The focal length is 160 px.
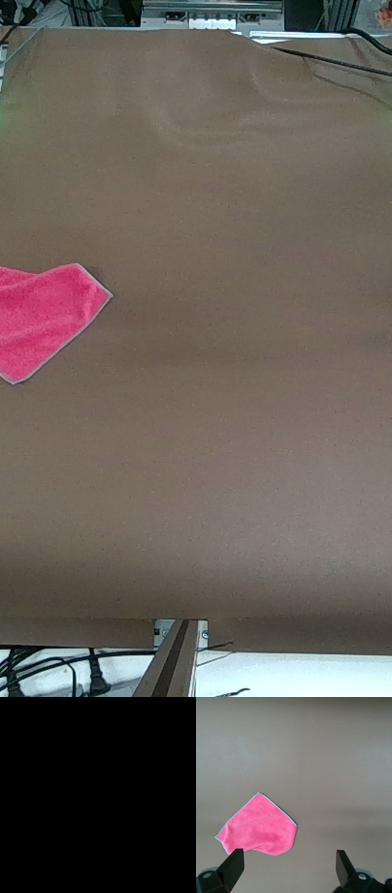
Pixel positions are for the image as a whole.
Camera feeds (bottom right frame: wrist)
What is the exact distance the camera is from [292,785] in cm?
54.0

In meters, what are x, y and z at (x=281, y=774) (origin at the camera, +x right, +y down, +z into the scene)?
(-0.043, -0.068, 0.538)

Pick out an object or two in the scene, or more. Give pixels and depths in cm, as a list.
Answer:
- towel [258, 827]: 55.9 cm

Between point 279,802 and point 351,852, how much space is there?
311mm

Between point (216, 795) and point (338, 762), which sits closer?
point (338, 762)

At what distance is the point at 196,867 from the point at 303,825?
1.390ft

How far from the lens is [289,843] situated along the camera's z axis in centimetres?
55.8

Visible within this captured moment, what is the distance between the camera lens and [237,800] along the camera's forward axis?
55.7 centimetres

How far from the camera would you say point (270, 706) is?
0.509 m

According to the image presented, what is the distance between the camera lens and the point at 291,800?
0.546m

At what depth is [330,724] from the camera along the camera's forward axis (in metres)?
0.504

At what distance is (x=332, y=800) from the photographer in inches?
21.03

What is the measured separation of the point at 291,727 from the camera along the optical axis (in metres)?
0.513

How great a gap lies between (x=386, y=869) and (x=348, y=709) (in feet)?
1.885

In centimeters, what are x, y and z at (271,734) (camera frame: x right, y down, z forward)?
(-7.2, -19.7, 52.0)

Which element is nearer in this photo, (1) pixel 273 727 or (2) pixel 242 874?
(1) pixel 273 727

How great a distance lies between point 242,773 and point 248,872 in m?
0.359

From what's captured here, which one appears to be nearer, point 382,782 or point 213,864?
point 382,782
